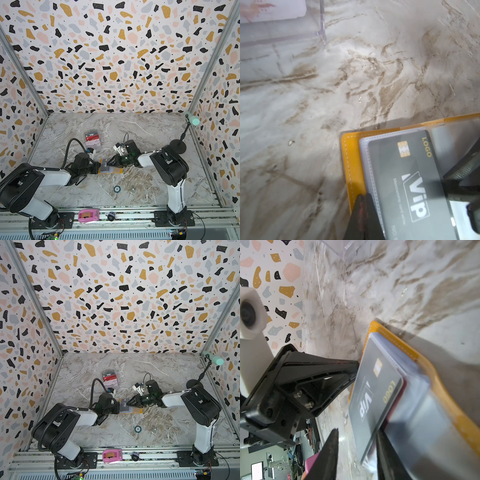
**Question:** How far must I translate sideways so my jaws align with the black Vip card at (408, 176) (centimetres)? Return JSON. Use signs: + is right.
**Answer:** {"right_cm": 3.4}

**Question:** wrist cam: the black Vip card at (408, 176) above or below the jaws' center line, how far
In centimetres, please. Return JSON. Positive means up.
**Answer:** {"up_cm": 1.2}

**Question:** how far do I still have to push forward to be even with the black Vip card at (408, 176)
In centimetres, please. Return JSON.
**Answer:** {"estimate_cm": 1.2}

